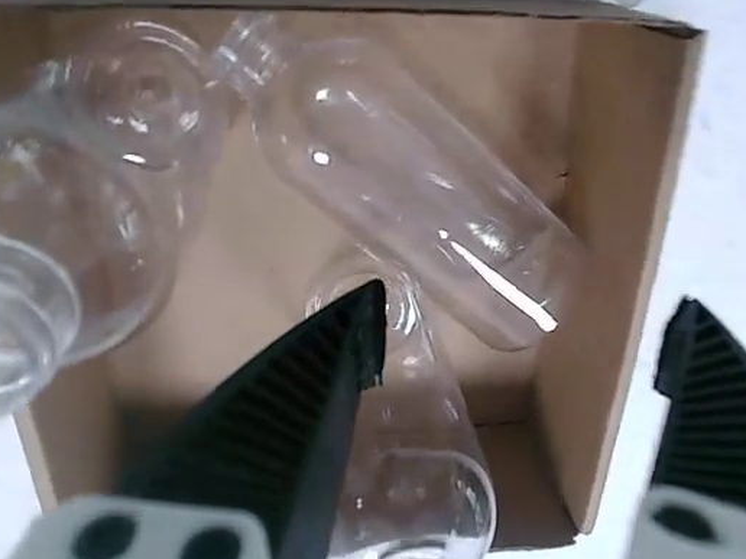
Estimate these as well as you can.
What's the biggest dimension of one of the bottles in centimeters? Around 11.9 centimeters.
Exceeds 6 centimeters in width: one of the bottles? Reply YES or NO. NO.
